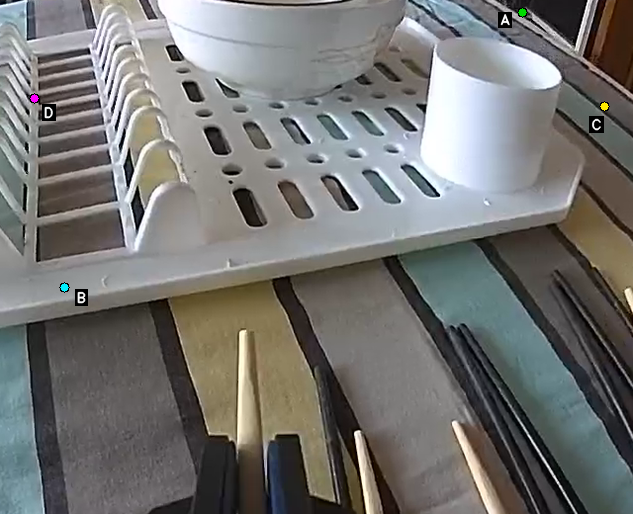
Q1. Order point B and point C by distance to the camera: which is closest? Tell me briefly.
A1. Point B.

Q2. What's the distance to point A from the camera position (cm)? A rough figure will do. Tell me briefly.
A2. Maybe 164 centimetres.

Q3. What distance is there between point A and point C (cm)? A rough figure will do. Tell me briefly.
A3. About 139 centimetres.

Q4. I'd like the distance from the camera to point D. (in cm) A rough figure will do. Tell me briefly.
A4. It's 35 centimetres away.

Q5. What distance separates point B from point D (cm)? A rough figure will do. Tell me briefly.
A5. ~19 centimetres

